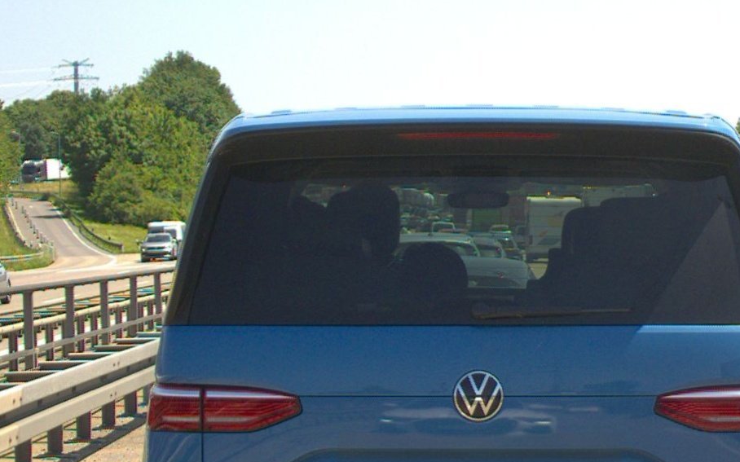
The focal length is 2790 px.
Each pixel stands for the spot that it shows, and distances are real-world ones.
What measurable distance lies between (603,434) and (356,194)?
0.89 m

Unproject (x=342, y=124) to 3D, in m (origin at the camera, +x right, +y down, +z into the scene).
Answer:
(-0.07, -0.29, 7.59)

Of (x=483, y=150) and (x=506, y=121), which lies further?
(x=506, y=121)

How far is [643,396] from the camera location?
717 cm

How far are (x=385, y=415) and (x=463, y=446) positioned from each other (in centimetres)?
22

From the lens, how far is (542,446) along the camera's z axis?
7192 mm

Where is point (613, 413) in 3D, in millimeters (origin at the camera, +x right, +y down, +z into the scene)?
(625, 465, 7155)

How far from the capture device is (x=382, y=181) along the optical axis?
7.36m

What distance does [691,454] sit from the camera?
7.13m

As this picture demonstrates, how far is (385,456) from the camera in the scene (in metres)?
7.19

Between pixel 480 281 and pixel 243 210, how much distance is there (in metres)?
0.72

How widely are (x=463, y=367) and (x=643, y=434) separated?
0.50 metres

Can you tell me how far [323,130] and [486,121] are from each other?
64 cm

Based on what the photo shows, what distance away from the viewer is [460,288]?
7.44 meters

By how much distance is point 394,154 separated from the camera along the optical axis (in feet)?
23.6

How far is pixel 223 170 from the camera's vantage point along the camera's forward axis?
7.31 metres

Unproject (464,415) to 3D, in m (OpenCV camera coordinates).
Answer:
(0.24, 0.47, 7.19)

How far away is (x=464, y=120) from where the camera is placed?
25.0ft

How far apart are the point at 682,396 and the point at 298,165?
1160mm

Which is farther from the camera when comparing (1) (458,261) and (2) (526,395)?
(1) (458,261)

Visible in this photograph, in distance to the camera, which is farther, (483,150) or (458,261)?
(458,261)
